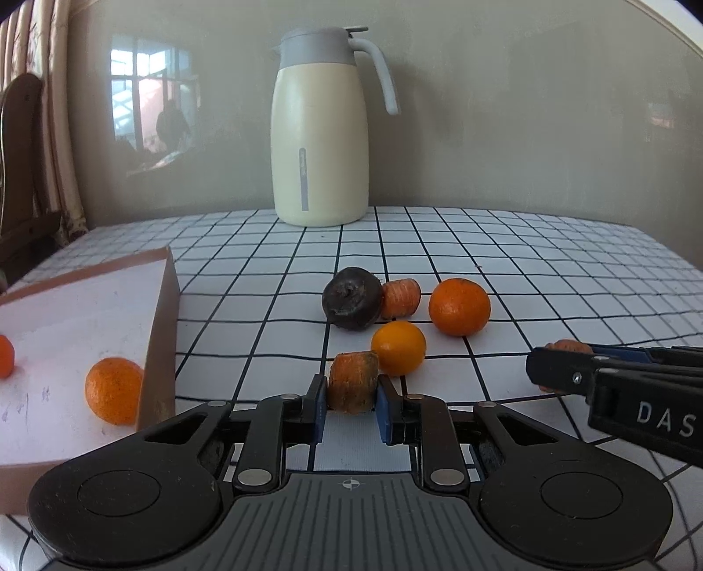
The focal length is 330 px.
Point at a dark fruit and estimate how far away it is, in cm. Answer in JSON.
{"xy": [352, 300], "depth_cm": 21.6}
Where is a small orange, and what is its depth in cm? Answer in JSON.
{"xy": [399, 344], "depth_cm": 17.5}
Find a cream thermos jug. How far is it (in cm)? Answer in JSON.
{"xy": [318, 110], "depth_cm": 34.4}
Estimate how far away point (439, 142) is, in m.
0.480
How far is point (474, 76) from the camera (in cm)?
41.7
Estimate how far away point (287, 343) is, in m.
0.216
